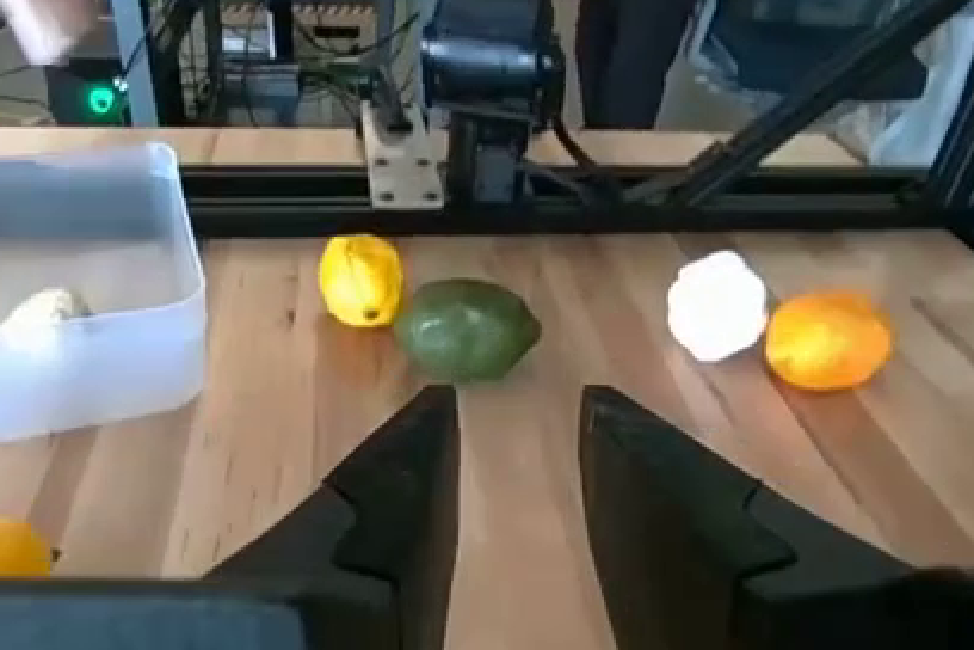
Prompt: Which is horizontally closer to the right edge of the image, the garlic bulb @ (x=719, y=297) or the green fruit @ (x=469, y=328)?
Response: The garlic bulb

Prompt: If tape were laid horizontally from the left edge of the picture, which would it reach using less tape, the garlic bulb @ (x=719, y=297) or the yellow lemon @ (x=359, y=264)?
Response: The yellow lemon

Prompt: Which side of the gripper, from the camera's view, would a correct description put the yellow lemon @ (x=359, y=264) on, right or left?
Response: Left

